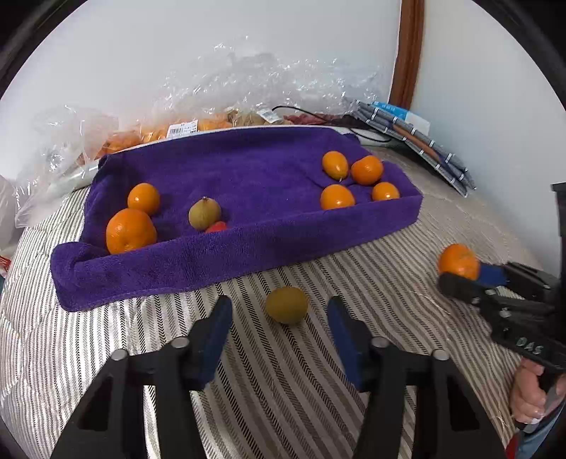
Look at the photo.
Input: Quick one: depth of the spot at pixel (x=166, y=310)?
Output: ~0.129 m.
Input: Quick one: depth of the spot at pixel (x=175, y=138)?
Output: ~0.248 m.
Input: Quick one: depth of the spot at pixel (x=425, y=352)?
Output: ~0.115 m.
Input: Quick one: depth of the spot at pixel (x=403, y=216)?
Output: ~0.194 m.
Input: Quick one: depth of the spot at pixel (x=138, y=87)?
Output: ~0.266 m.
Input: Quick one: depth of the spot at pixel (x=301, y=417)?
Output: ~0.090 m.
